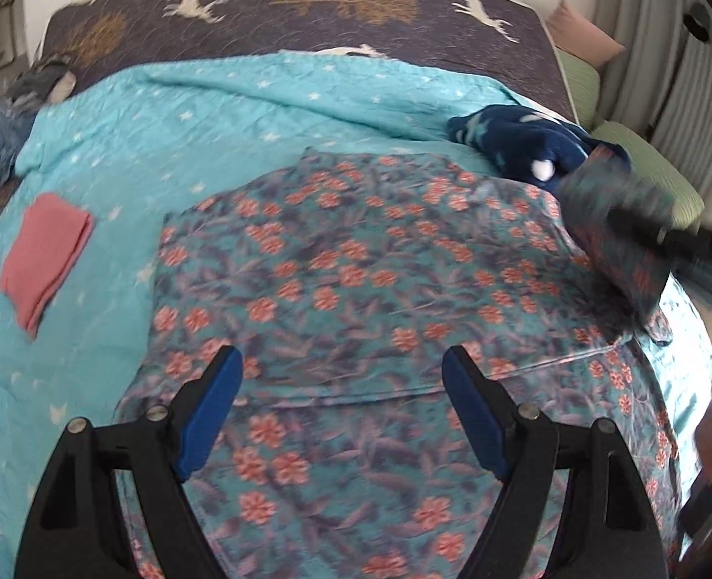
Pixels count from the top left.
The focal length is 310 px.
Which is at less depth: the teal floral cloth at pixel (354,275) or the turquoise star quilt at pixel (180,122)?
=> The teal floral cloth, it seems.
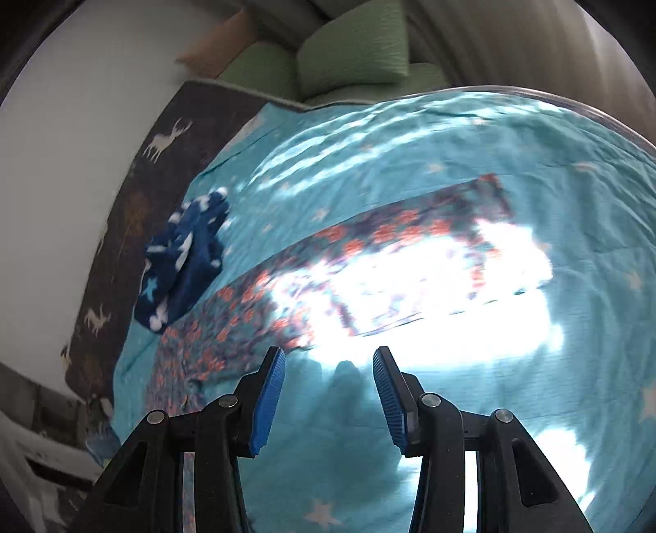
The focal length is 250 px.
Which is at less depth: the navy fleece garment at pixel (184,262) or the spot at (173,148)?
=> The navy fleece garment at pixel (184,262), it seems.
